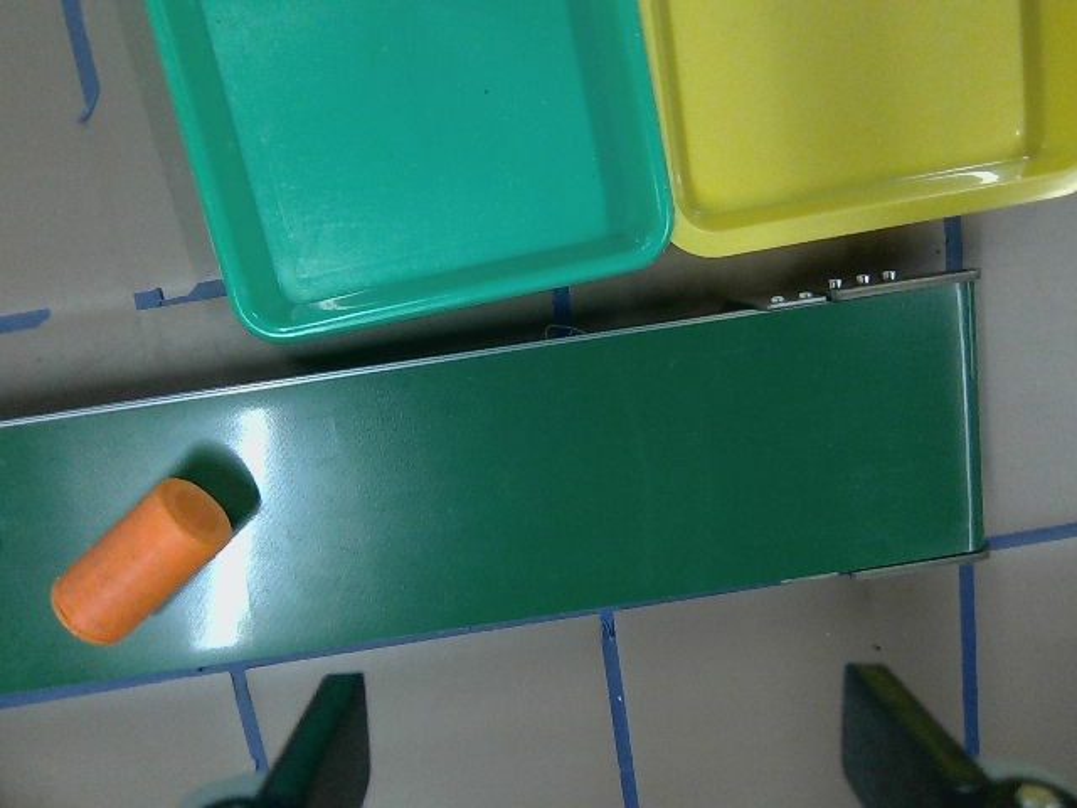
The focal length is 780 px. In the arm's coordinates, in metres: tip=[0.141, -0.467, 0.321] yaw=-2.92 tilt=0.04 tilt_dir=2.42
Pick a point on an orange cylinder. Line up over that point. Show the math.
Orange cylinder: pixel (177, 529)
Spot straight below the gripper: (555, 445)
Gap right in the picture ≈ -0.190 m
Gap up in the picture ≈ -0.032 m
Picture right, in the arm's axes = (cos(yaw), sin(yaw)) = (cos(-2.92), sin(-2.92)) = (-0.976, -0.220)
Picture up, in the arm's axes = (-sin(yaw), cos(yaw)) = (0.220, -0.976)
Move = gap right * picture right + gap up * picture up = -0.190 * (-0.976, -0.220) + (-0.032) * (0.220, -0.976) = (0.178, 0.073) m
New position = tip + move = (0.141, -0.467) + (0.178, 0.073) = (0.319, -0.394) m
Length of the move = sqrt(0.178^2 + 0.073^2) = 0.192 m
Already lined up (within 0.02 m)? 0.192 >= 0.02, so no
